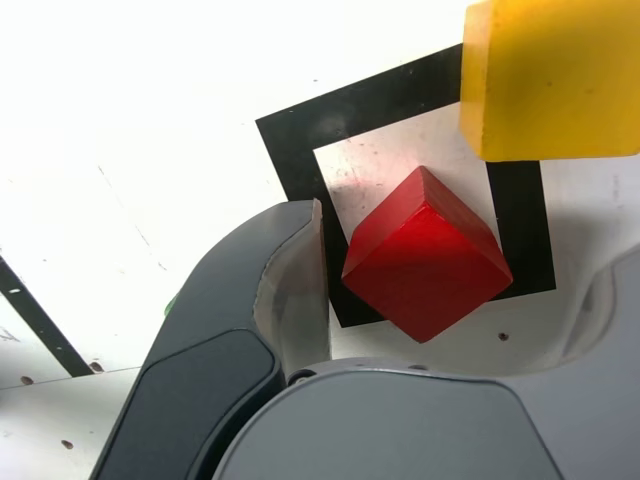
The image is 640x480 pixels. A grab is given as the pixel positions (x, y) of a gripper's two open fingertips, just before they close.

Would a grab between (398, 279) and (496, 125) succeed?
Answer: No

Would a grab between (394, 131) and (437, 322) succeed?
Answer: Yes

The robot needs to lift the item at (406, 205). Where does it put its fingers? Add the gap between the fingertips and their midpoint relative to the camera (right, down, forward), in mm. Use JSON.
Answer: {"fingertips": [[348, 292], [517, 183]], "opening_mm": 80, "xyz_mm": [42, 1, 155]}

